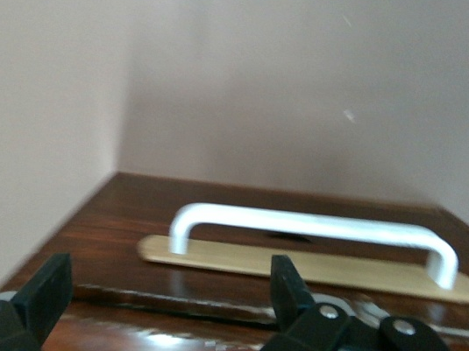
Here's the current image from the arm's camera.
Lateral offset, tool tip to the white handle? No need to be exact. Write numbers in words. Right one hundred sixty millimetres.
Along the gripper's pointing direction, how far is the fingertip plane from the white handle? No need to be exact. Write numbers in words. Thirty-eight millimetres.
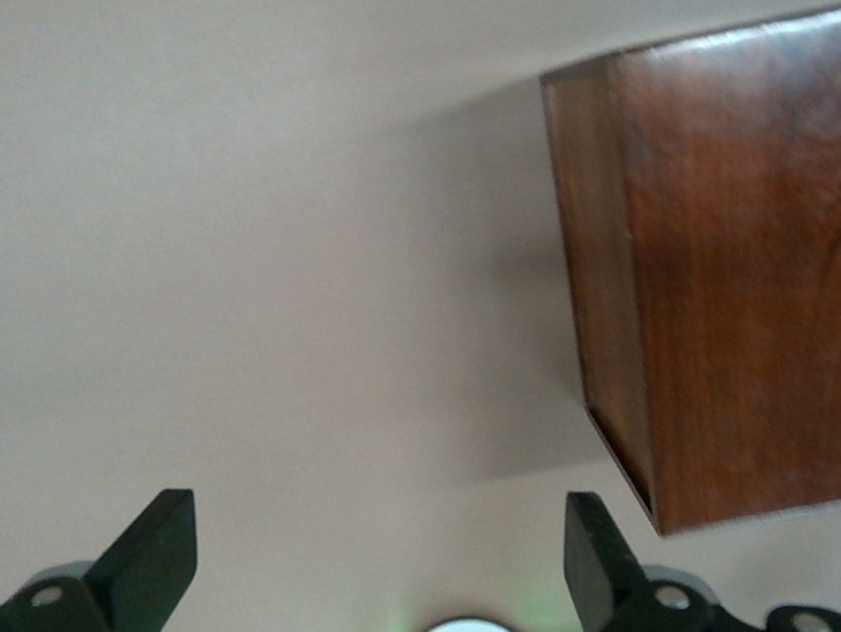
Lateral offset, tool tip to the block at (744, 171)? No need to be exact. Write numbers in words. Right two hundred fourteen millimetres.
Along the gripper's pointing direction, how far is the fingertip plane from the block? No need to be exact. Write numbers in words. Two hundred forty millimetres.
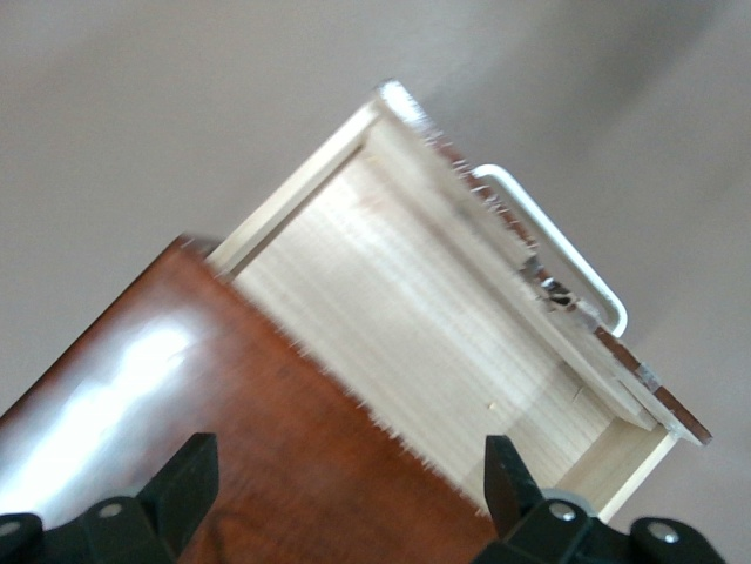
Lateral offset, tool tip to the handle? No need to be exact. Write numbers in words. Right one hundred thirty-one millimetres.
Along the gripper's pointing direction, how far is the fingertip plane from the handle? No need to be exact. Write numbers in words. Three hundred eight millimetres.
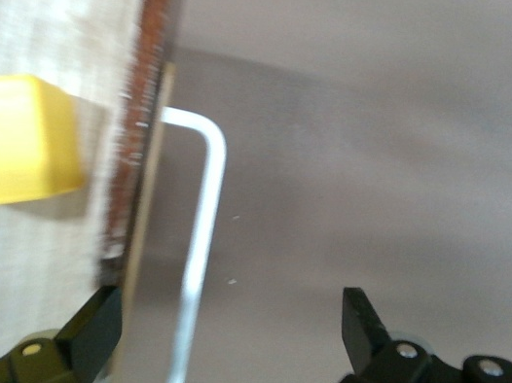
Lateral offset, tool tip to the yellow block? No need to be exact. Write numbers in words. Left ninety-nine millimetres.
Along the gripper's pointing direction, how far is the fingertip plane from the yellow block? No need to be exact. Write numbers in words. Eight millimetres.
